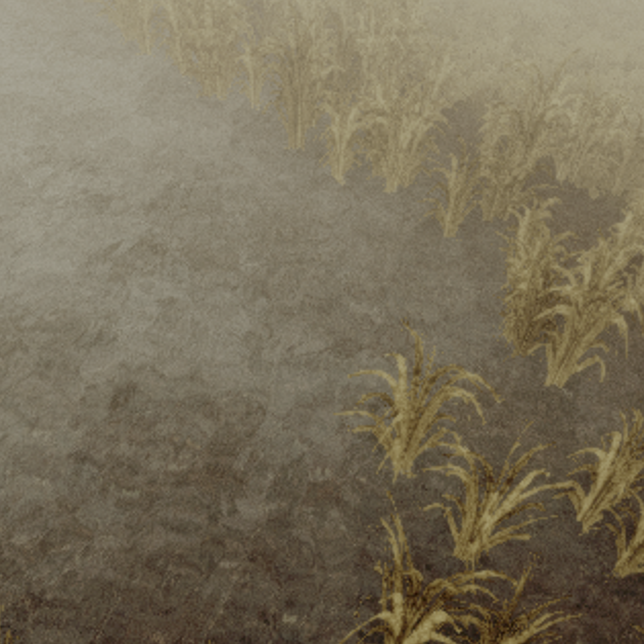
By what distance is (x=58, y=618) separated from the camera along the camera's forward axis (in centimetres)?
559

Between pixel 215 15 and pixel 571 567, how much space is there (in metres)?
8.35

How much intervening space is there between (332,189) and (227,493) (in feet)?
14.6

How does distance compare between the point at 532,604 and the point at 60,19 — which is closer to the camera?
the point at 532,604

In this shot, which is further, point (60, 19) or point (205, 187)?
point (60, 19)

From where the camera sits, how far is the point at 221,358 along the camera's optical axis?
23.5ft

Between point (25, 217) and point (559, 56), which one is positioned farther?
point (559, 56)

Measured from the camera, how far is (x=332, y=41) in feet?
29.6

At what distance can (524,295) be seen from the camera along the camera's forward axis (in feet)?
21.8

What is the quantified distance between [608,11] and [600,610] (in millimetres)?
12907

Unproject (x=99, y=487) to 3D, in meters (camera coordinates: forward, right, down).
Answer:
(6.25, -1.84, 1.37)

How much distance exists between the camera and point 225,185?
8948mm

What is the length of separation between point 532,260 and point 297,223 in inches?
125

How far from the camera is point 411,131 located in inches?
324

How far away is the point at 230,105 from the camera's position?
33.3ft

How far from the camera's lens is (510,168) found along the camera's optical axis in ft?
25.8

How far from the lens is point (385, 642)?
205 inches

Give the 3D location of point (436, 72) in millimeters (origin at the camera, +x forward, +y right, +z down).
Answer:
(9439, 1742, -3812)

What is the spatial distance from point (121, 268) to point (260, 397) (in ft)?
7.82

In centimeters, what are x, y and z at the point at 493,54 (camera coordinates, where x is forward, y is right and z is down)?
(1132, 318, -499)

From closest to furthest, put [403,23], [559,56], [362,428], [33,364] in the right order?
[362,428] → [33,364] → [403,23] → [559,56]

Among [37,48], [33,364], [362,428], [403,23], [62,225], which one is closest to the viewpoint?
[362,428]

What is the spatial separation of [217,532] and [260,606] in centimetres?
72
